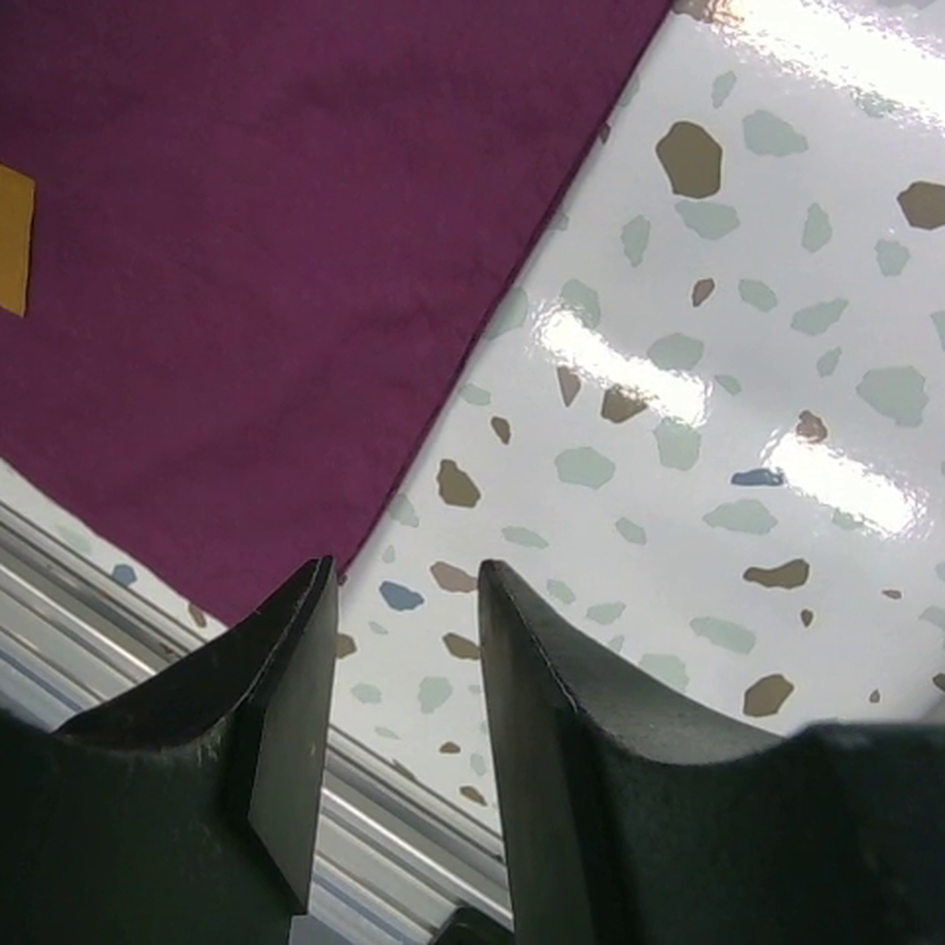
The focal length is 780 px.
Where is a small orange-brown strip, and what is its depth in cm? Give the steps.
Position in the image: (6, 188)
Edge pixels: (3, 305), (10, 169)
Size in the image = sqrt((10 - 3)^2 + (305 - 169)^2) = 136 px
Physical size: about 5.6 cm
Depth = focal length * physical size / size in the image = 780 * 5.6 / 136 = 32.1 cm
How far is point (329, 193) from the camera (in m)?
0.250
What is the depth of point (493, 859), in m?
0.348
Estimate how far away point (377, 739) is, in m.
0.345
